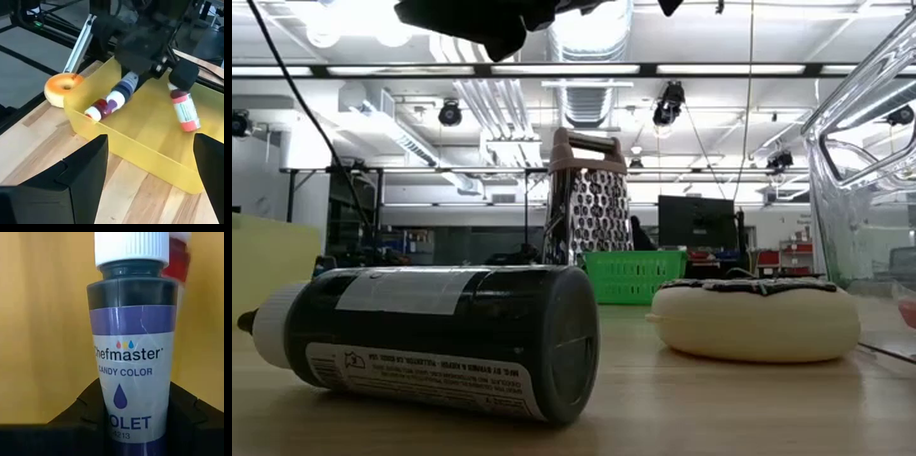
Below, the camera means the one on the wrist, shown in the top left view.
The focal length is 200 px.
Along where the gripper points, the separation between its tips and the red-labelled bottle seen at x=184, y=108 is 23.3 cm.
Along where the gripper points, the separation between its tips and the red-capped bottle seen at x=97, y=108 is 22.4 cm.
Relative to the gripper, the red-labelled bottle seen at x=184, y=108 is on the right.
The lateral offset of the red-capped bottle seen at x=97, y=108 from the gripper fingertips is 7.8 cm left.
